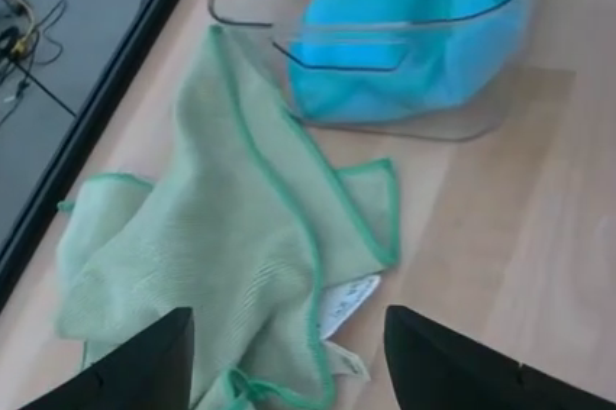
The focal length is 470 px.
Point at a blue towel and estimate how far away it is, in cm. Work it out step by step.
Pixel: (376, 76)
Edge pixels: (292, 53), (512, 53)
Span in the image = 512 - 292 = 220 px
Actual span ≈ 13.1 cm
Depth = focal length · actual span / span in the image = 470 · 13.1 / 220 = 28.0 cm
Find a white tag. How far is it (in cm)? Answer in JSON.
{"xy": [347, 296], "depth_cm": 26.6}
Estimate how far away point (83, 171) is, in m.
0.417
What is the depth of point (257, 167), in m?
0.323
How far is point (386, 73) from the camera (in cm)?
27.9
